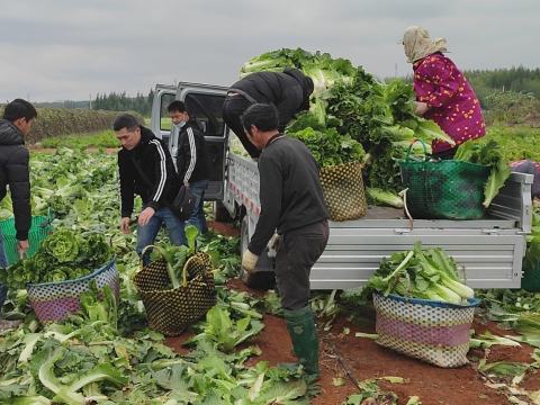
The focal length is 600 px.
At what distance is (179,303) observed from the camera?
4.97 m

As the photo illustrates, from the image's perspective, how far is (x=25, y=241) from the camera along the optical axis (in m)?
5.12

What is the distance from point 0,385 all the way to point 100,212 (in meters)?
7.61

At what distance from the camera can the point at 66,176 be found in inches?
603

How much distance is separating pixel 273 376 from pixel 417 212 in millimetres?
1999

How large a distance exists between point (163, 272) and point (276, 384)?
1.80 meters

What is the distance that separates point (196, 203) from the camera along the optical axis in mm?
7647

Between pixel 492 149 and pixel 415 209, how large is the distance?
31.4 inches

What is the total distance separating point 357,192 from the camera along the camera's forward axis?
5000 mm

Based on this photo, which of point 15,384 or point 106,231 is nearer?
point 15,384

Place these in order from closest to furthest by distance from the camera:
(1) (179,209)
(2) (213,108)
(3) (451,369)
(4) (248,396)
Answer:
1. (4) (248,396)
2. (3) (451,369)
3. (1) (179,209)
4. (2) (213,108)

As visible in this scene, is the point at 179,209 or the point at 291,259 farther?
the point at 179,209

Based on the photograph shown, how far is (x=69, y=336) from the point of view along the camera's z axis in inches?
176

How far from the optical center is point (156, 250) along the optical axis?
17.8 feet

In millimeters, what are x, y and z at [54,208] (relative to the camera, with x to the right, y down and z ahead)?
(-4005, 115, 10864)

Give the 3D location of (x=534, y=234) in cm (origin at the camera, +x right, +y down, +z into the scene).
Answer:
(259, 31, 602)

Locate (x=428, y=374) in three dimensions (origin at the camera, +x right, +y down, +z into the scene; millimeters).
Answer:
(1159, 1263, 4472)

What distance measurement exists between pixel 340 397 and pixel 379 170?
90.3 inches

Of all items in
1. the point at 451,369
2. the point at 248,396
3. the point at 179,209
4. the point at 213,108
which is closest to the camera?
the point at 248,396

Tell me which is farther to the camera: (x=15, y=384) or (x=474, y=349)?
(x=474, y=349)

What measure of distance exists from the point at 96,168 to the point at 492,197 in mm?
13953

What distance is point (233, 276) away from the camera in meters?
7.12

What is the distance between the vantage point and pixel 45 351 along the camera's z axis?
4.05m
